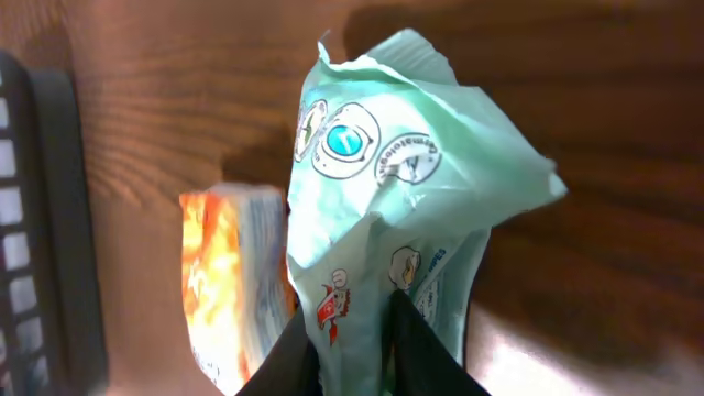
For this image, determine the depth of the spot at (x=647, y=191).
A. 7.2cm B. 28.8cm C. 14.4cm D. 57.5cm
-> A
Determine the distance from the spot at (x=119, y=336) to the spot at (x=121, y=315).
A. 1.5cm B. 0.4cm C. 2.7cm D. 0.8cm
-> C
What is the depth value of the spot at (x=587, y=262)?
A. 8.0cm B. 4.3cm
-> A
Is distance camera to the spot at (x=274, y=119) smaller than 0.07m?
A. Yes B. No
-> B
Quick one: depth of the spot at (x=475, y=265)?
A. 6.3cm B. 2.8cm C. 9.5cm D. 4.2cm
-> C
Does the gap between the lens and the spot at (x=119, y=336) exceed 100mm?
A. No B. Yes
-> B
